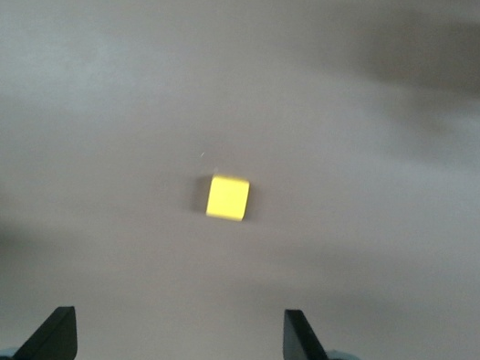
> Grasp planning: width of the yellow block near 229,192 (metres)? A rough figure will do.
0.05 metres
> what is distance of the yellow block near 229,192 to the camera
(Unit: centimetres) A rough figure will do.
47 centimetres
